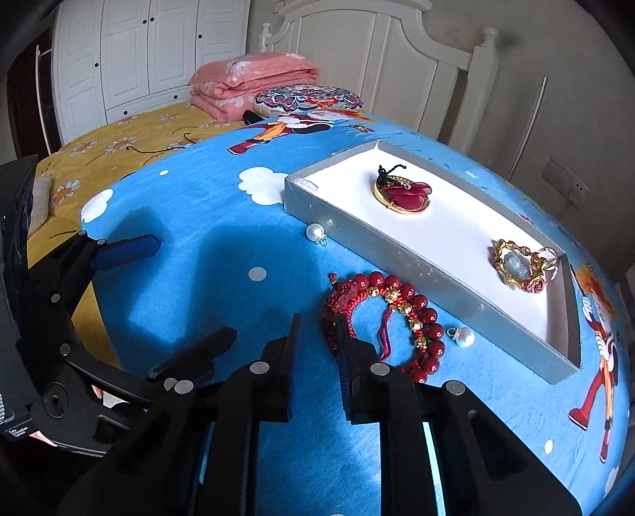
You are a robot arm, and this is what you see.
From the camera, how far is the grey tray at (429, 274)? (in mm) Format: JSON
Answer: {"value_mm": 152}
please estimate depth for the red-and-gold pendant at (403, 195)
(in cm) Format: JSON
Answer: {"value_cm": 22}
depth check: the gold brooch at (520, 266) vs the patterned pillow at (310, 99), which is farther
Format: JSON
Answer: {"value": "patterned pillow"}
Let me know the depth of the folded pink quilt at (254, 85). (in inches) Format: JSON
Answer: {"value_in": 33}
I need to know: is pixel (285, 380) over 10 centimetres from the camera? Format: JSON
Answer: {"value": false}
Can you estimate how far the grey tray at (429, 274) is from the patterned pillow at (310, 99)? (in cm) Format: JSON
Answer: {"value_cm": 69}
